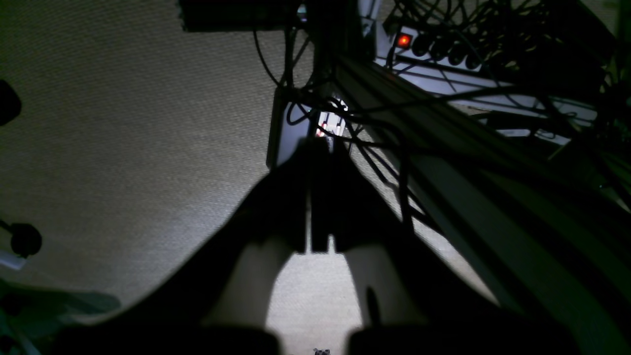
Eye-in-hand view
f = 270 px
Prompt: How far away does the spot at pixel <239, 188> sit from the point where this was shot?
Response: roughly 69cm

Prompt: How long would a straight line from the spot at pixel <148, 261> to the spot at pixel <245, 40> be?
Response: roughly 67cm

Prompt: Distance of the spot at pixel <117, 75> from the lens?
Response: roughly 52cm

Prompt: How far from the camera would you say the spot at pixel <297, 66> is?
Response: roughly 54cm

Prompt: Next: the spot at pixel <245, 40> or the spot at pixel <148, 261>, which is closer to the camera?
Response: the spot at pixel <245, 40>

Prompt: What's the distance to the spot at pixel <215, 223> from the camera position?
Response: roughly 74cm

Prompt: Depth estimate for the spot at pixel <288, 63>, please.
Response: roughly 53cm

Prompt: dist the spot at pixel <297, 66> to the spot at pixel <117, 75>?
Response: roughly 35cm

